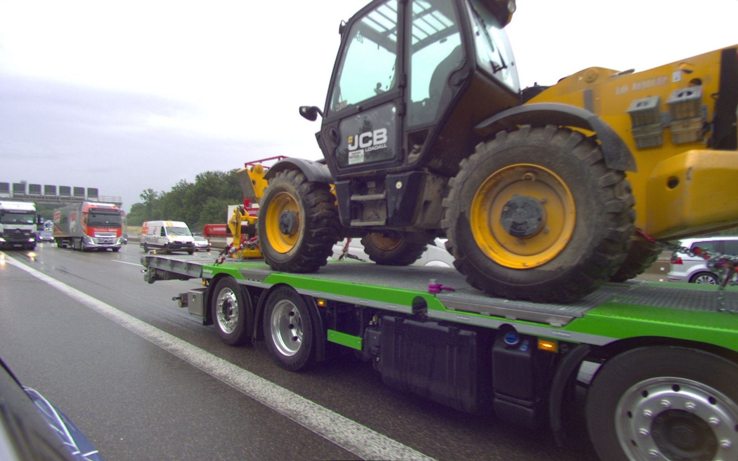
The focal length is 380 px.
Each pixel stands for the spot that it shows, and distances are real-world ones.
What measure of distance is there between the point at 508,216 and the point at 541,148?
19.1 inches

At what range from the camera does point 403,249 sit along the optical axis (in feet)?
18.7

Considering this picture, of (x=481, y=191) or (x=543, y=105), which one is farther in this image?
(x=481, y=191)

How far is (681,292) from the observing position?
9.34 ft

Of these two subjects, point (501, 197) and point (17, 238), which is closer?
point (501, 197)

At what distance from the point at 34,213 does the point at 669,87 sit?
42.0 meters

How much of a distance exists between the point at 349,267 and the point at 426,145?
7.07ft

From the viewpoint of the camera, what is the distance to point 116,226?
1239 inches

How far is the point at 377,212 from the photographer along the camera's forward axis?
3416 mm

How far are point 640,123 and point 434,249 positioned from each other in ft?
5.56

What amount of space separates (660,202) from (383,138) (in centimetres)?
201

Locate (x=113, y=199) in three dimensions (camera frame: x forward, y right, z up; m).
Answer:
(68.59, -44.63, 5.23)

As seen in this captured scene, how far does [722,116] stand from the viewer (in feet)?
8.15

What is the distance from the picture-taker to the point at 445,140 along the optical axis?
3.48 metres

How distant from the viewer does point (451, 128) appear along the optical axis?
358 centimetres

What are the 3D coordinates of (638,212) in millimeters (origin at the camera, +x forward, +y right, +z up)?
(2528, 1815, 108)

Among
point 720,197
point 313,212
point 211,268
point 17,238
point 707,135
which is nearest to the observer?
point 720,197

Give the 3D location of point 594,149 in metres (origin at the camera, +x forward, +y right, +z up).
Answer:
(2.59, 1.56, 0.52)

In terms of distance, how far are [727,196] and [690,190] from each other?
234 millimetres

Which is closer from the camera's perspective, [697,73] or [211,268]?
[697,73]

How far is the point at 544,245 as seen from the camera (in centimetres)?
246

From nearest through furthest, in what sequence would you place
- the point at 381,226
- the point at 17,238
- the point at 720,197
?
the point at 720,197
the point at 381,226
the point at 17,238

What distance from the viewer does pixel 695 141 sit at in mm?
2520
